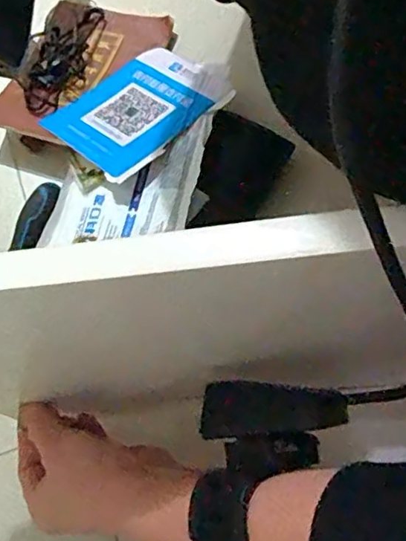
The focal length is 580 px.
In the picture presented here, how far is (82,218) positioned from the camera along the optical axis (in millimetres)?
496

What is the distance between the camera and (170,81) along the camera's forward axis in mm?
555

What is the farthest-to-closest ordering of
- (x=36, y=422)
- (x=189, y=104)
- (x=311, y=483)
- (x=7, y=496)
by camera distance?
(x=189, y=104)
(x=7, y=496)
(x=36, y=422)
(x=311, y=483)

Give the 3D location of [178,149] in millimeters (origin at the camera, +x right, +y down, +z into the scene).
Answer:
(-21, -105, 507)

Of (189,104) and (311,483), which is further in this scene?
(189,104)

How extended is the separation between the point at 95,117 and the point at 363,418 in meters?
0.375

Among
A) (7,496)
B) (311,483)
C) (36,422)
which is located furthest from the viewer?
(7,496)

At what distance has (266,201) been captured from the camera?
1.772ft

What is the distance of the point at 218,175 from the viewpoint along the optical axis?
1.798 ft

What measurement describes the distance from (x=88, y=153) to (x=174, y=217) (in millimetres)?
100

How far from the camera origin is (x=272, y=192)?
54.2 centimetres

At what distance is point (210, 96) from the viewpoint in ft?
1.747

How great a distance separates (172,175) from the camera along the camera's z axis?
49.6 centimetres

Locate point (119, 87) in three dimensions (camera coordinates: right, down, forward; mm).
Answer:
(-80, -176, 556)

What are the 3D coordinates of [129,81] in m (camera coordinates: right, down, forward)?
(-0.071, -0.182, 0.559)

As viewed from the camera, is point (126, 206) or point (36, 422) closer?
point (36, 422)

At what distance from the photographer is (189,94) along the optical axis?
53.8cm

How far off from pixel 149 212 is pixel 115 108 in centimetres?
12.3

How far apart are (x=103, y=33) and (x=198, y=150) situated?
19.0cm

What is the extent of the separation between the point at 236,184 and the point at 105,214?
13.0cm

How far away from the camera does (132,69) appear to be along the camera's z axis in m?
0.568

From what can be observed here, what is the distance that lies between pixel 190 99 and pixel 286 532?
0.396m

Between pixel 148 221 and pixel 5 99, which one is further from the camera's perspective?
pixel 5 99
